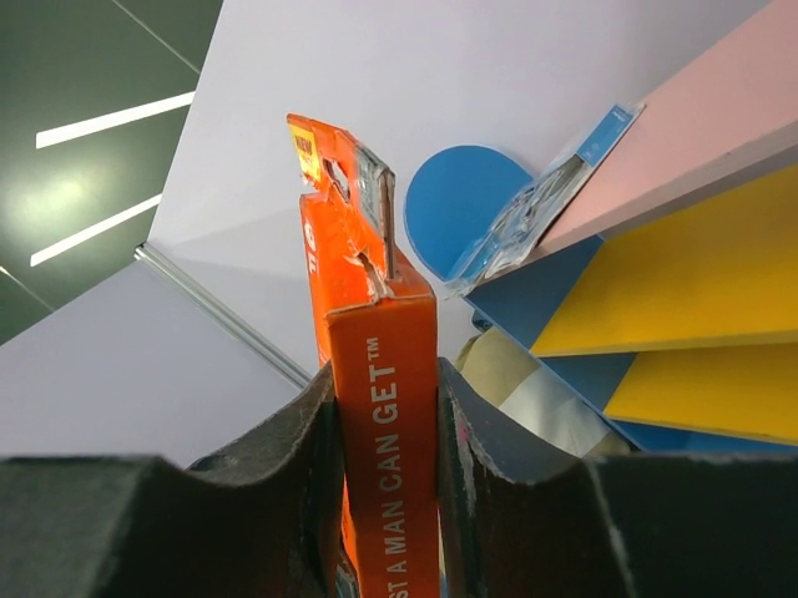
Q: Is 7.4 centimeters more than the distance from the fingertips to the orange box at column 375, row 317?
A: Yes
